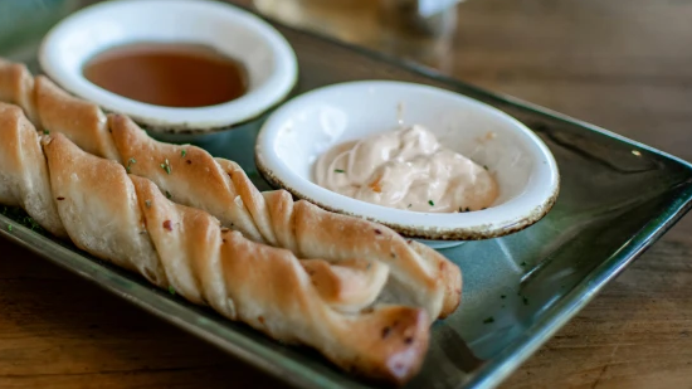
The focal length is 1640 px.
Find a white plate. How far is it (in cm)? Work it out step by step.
Pixel: (413, 108)
Endpoints: (264, 126), (559, 181)
Size in pixels = sqrt((559 - 264)**2 + (181 - 126)**2) = 300 px
Actual size ~ 9.6 cm
Depth = focal length * actual size / size in pixels = 1640 * 9.6 / 300 = 52.5 cm
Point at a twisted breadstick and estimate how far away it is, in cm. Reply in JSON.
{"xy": [123, 215], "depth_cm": 47.1}
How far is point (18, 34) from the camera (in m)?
0.606
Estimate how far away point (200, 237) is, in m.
0.461
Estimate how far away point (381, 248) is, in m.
0.459
